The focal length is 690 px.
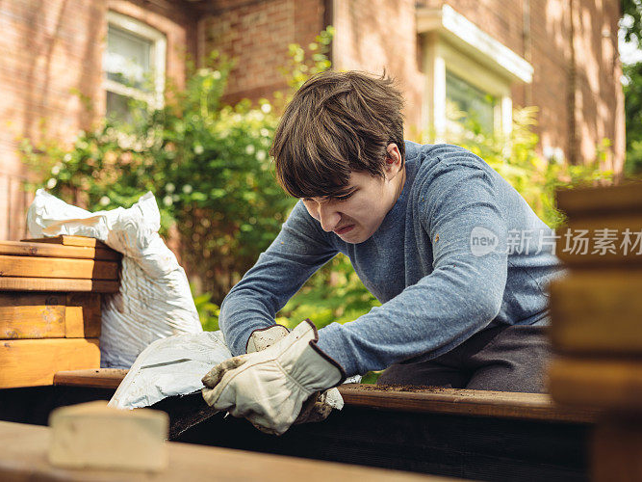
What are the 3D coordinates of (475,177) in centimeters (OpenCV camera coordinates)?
(40, -16, 181)

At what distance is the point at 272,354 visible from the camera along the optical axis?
1405 mm

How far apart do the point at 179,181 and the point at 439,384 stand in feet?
15.3

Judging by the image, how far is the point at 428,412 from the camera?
4.98ft

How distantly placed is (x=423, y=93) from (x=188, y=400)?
753 centimetres

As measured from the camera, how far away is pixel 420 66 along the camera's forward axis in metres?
8.89

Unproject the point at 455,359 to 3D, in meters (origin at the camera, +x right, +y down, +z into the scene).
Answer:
(0.42, 0.37, 2.17)

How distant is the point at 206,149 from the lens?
6367 mm

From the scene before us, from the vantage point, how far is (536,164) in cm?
578

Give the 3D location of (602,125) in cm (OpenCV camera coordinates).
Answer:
(565, -231, 1415)

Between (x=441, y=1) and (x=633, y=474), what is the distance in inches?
367

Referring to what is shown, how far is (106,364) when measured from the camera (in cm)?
266

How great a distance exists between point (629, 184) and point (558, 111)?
1230 centimetres

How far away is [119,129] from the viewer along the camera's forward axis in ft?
21.4

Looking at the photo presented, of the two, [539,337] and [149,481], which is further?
[539,337]

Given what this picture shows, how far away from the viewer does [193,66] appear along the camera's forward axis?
8423 millimetres

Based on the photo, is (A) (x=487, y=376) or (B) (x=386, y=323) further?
(A) (x=487, y=376)

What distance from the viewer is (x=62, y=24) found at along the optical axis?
6.88 metres

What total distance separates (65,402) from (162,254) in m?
0.62

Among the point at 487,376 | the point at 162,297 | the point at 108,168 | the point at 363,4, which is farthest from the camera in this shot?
the point at 363,4

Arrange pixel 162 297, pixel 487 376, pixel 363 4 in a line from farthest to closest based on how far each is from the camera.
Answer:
pixel 363 4 → pixel 162 297 → pixel 487 376

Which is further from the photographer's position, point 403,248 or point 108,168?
point 108,168

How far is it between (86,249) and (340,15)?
18.7 feet
